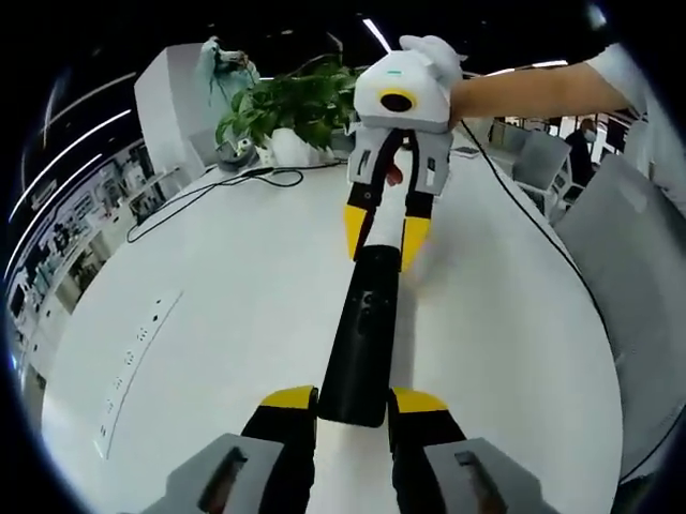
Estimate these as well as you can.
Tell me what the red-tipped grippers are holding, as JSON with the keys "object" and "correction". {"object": "a long black object, like a remote", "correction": "the gripper tips are yellow, not red"}
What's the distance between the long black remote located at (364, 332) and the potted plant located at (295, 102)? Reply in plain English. Roughly 51 centimeters in a straight line.
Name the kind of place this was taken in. An open-plan office or lab
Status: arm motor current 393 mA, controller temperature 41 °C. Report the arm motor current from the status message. 393 mA
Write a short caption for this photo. Two grippers passing a black object
